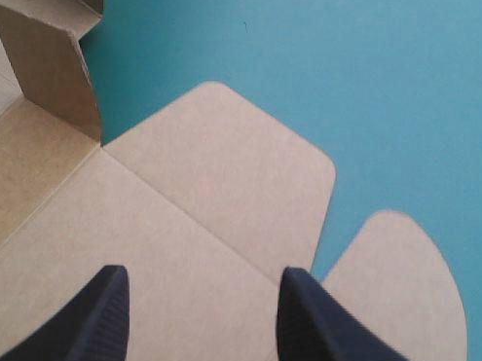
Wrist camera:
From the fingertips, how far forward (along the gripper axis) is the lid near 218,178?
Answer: 242 mm
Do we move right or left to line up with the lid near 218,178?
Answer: Right
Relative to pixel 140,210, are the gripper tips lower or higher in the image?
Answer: Lower
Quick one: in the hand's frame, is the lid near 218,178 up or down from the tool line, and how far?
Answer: Down 61 mm
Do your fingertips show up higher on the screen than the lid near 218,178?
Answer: No
